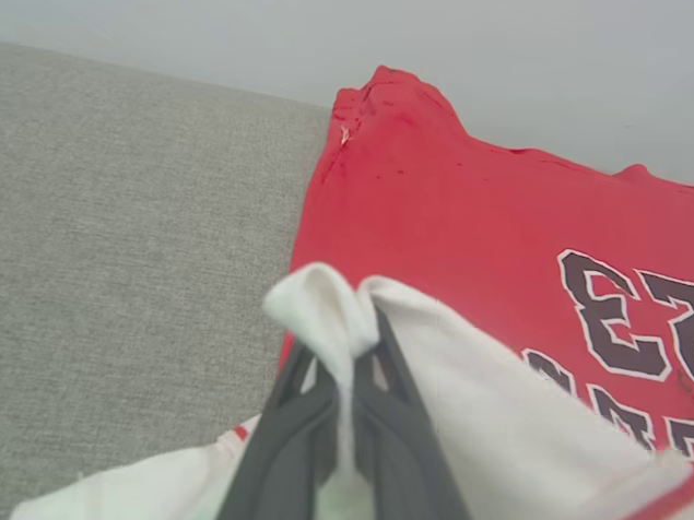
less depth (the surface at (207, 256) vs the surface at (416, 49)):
surface at (207, 256)
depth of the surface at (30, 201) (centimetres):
23.2
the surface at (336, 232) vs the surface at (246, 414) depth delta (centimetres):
8.0
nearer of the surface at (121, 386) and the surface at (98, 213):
surface at (121, 386)
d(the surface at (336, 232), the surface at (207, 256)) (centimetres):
6.2
